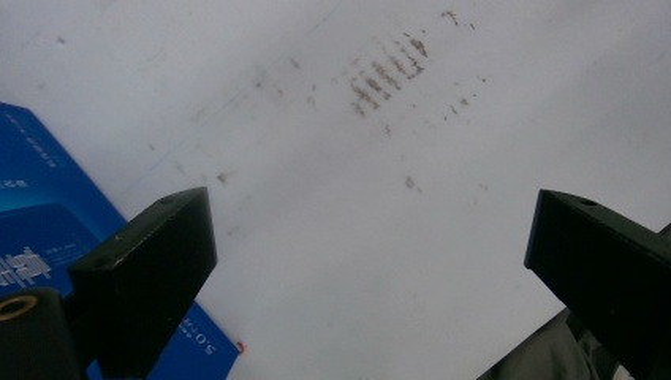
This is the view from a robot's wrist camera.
The distance from the camera to the spot at pixel (159,19) is 25.4 cm.
The spot at pixel (413,108) has a depth from the camera of 26.4 cm.
The distance from the camera to the spot at pixel (636,30) is 26.5 cm.
